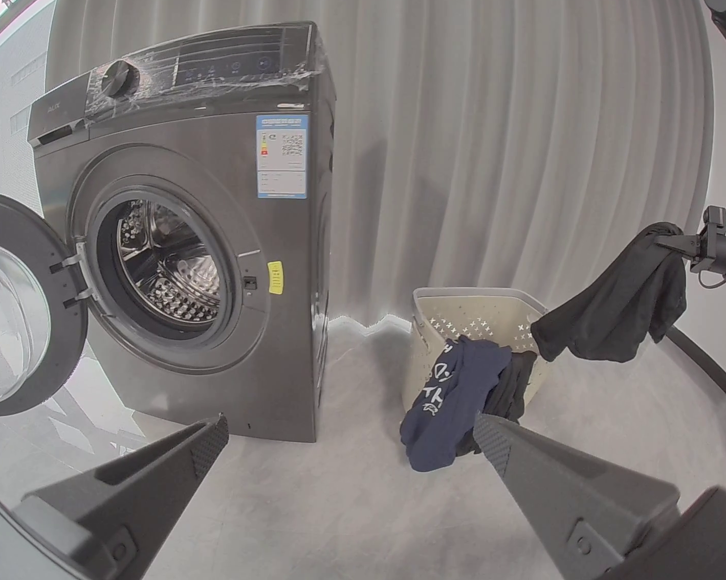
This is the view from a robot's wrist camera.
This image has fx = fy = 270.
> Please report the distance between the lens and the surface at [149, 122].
26.5 cm.
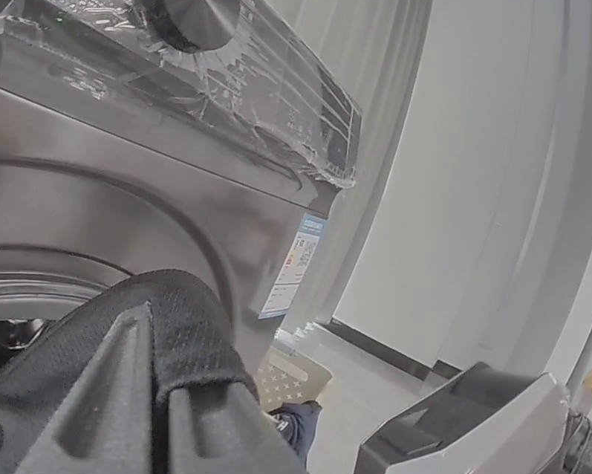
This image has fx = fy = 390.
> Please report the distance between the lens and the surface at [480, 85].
234.1 cm.
